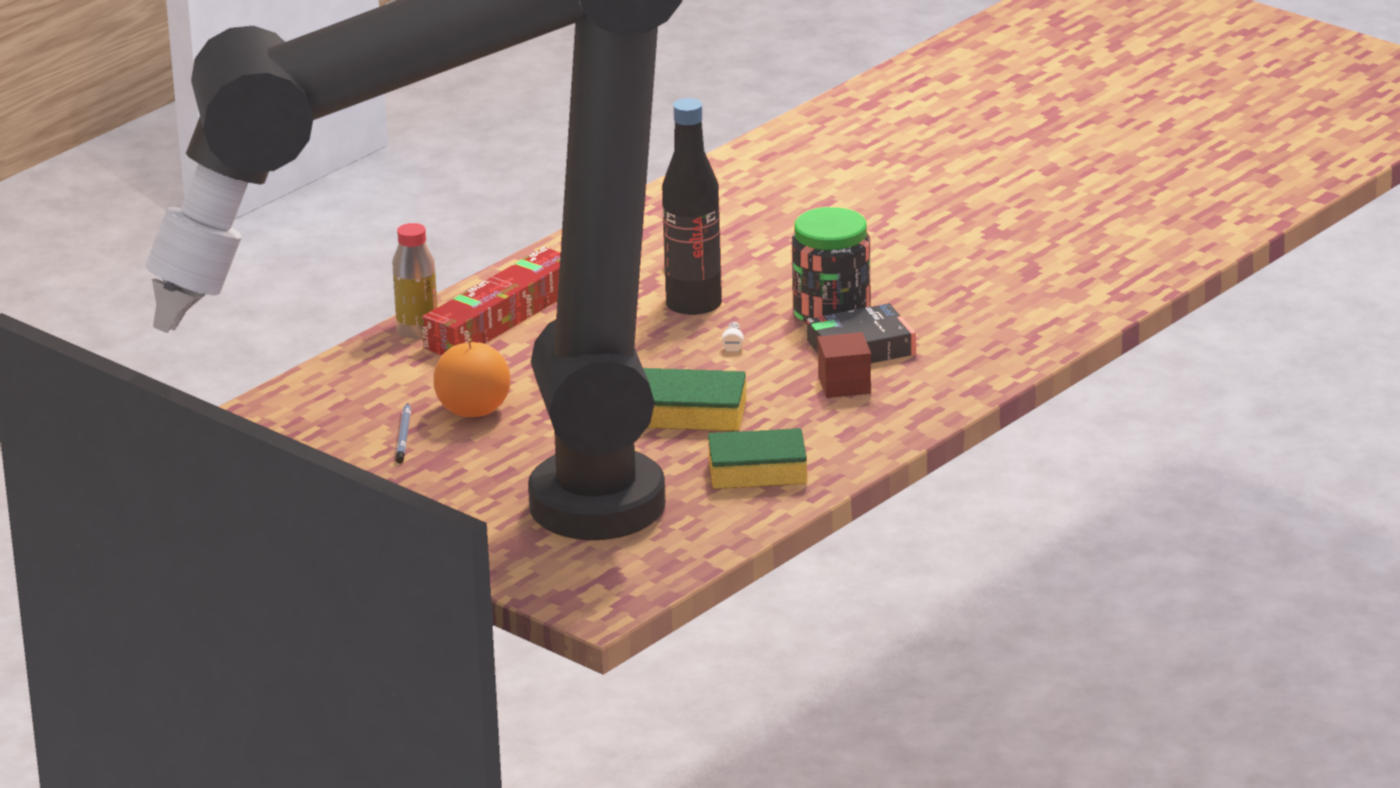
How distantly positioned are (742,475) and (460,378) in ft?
1.040

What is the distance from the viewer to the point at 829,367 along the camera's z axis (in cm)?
466.0

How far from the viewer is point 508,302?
15.789ft

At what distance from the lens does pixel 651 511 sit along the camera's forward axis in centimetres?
444.9

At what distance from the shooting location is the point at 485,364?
4.624 m

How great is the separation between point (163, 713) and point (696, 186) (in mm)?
799

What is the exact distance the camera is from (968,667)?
584.3 cm

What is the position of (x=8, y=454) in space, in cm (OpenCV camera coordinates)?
(-67.6, 5.9, 448.9)

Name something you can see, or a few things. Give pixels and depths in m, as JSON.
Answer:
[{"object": "bolt", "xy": [732, 338], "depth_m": 4.761}, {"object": "bottle", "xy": [413, 279], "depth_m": 4.783}]

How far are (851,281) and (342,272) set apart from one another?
2.198 m

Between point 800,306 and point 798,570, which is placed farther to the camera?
point 798,570

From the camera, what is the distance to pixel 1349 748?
5654 mm

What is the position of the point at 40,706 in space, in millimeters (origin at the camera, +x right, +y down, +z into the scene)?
(-664, 315, 4624)

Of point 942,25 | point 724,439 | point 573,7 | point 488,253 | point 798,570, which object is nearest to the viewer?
point 573,7

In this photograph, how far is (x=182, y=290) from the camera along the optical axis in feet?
14.055

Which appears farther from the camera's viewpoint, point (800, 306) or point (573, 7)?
point (800, 306)

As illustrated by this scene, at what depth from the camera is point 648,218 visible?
5.051 metres

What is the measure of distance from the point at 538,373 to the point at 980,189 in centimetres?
83.8
